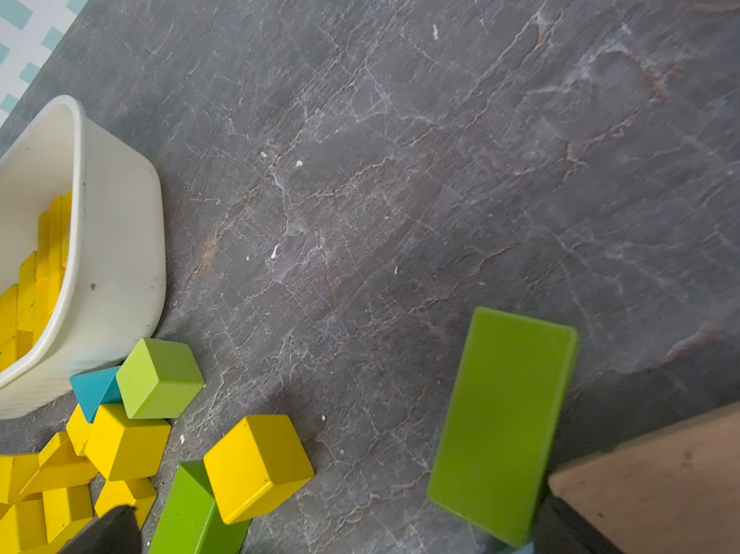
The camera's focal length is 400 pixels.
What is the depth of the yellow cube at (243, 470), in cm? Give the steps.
Physical span ≈ 4.0 cm
Opposite edges: (211, 485), (301, 445)
Span in the image = √((301 − 211)² + (485 − 445)²) = 98 px
Distance = focal length × physical span ÷ span in the image = 400 × 4.0 ÷ 98 = 16.3 cm
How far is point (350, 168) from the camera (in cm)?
19.8
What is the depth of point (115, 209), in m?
0.22
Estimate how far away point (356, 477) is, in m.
0.17
